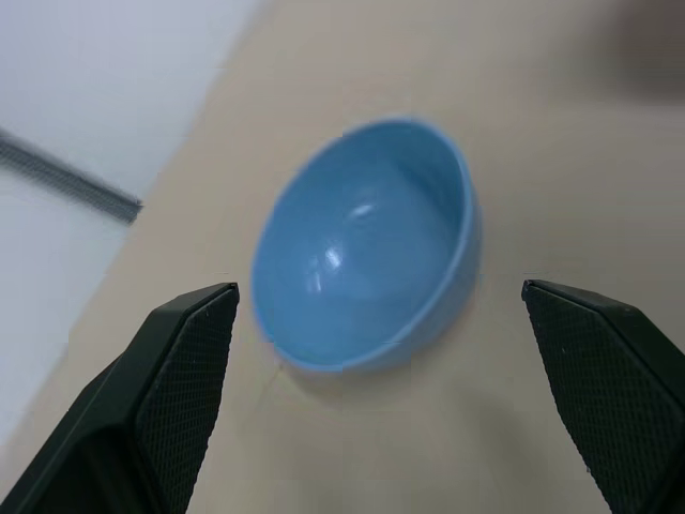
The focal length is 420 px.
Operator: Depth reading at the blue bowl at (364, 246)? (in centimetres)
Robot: 26.0 cm
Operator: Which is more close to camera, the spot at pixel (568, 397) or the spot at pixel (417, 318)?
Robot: the spot at pixel (568, 397)
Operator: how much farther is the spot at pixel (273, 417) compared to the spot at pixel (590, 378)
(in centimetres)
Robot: 19.3 cm
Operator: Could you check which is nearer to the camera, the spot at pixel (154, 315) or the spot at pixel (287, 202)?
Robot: the spot at pixel (154, 315)
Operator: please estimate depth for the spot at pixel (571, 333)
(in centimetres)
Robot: 8.4 cm
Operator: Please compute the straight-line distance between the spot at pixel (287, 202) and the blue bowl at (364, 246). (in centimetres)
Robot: 5.7 cm
